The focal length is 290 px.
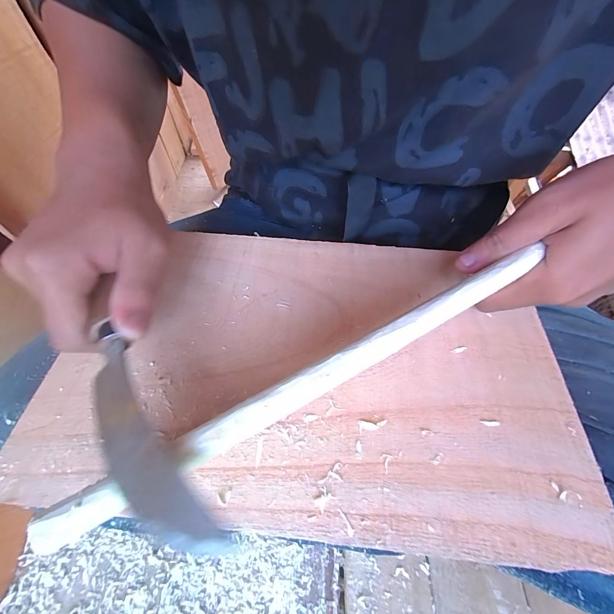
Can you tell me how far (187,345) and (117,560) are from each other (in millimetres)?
279

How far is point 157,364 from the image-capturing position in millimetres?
190

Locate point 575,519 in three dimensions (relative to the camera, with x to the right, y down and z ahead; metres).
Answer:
(0.134, 0.106, 0.146)

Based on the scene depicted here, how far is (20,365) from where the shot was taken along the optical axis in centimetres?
21.1

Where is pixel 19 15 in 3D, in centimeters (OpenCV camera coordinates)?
(-28.1, -28.5, 28.6)

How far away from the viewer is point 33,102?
0.998 feet

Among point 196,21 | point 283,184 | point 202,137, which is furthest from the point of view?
point 202,137

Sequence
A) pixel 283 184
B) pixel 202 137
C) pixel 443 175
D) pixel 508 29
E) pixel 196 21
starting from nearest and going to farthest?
pixel 508 29 < pixel 196 21 < pixel 443 175 < pixel 283 184 < pixel 202 137

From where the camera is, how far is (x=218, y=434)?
0.397 feet

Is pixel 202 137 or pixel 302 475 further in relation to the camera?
pixel 202 137

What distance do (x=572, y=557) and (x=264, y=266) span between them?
0.796ft

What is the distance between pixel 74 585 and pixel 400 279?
0.430 metres

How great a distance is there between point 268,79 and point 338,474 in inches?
9.61

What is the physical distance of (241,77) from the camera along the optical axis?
0.652 feet

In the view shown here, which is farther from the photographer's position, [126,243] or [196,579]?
[196,579]

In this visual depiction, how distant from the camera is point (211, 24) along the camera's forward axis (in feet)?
0.590

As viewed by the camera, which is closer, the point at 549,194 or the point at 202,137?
the point at 549,194

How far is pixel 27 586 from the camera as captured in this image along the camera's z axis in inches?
11.40

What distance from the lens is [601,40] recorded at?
0.520 ft

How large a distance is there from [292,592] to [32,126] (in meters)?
0.547

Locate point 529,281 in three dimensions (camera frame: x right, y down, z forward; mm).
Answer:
(133, -15, 175)

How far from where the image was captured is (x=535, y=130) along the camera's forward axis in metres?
0.199

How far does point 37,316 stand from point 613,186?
18.31 inches
